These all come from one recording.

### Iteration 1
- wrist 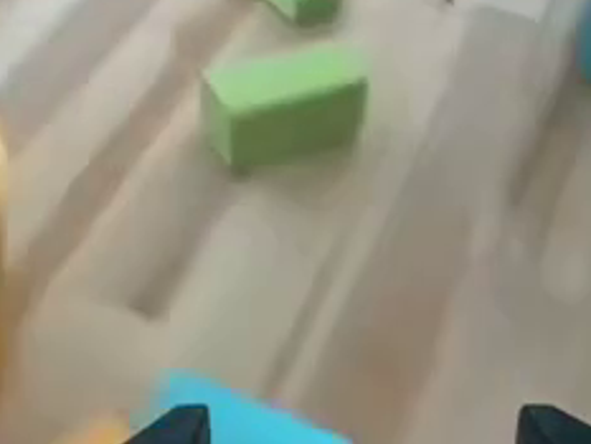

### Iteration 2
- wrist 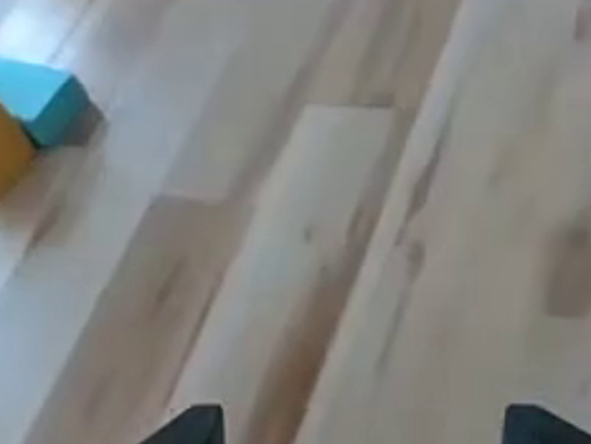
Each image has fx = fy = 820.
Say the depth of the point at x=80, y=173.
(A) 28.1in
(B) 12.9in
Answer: B
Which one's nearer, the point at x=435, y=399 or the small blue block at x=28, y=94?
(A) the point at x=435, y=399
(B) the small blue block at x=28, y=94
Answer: A
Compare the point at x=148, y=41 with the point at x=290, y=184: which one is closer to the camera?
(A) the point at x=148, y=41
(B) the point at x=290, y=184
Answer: B
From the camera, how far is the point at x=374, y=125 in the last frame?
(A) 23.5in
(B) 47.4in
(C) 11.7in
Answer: C
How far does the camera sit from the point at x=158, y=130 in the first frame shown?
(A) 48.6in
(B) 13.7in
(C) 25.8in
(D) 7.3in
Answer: B
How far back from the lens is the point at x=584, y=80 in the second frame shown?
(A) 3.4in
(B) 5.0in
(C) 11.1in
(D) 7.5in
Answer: C
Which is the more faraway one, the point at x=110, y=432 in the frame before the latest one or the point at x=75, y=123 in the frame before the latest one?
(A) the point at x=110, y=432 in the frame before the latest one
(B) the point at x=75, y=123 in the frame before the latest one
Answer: B
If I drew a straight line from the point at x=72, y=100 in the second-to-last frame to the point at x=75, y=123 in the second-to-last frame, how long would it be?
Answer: 0.6in
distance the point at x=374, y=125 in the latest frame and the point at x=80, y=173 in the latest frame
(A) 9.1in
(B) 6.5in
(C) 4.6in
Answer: C
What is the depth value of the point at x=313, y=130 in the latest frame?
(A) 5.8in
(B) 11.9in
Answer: B
